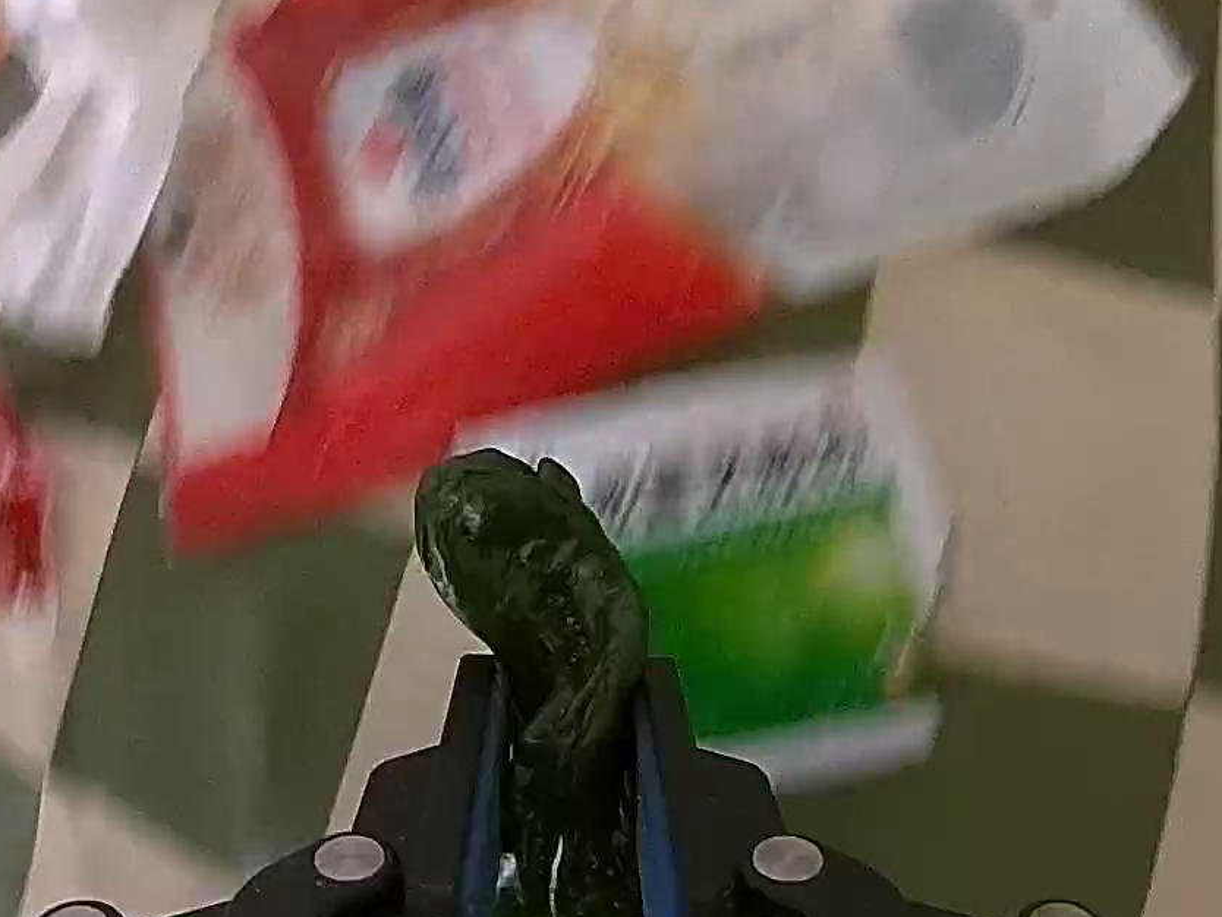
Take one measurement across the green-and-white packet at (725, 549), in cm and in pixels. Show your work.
Actual span ≈ 8.3 cm
Edge pixels: (681, 377), (782, 765)
Span in the image = √((782 − 681)² + (765 − 377)²) = 401 px
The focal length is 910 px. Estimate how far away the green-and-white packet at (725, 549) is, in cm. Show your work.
Depth = focal length × actual span ÷ span in the image = 910 × 8.3 ÷ 401 = 18.8 cm
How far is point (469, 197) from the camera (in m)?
0.22
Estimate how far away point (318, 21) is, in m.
0.25
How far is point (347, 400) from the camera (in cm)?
21.4
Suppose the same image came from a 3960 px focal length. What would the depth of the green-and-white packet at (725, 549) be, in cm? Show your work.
Depth = focal length × actual span ÷ span in the image = 3960 × 8.3 ÷ 401 = 82.0 cm
